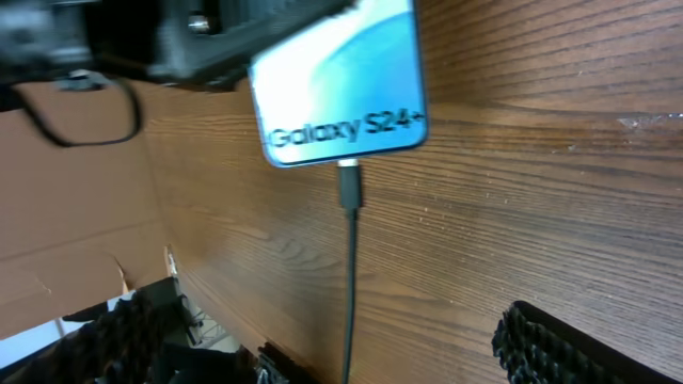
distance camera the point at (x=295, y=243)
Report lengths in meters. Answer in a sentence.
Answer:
The range from the camera to the point at (x=295, y=243) is 0.434m.
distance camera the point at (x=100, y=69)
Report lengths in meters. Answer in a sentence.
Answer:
The range from the camera to the point at (x=100, y=69) is 0.131m.
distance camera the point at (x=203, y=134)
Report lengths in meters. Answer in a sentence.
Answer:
The range from the camera to the point at (x=203, y=134) is 0.548m.
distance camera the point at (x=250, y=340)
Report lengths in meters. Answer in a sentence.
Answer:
The range from the camera to the point at (x=250, y=340) is 0.615m.
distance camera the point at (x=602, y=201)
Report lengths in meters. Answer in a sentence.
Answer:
The range from the camera to the point at (x=602, y=201) is 0.196m.
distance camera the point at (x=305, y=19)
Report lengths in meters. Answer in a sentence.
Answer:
The range from the camera to the point at (x=305, y=19) is 0.138m.
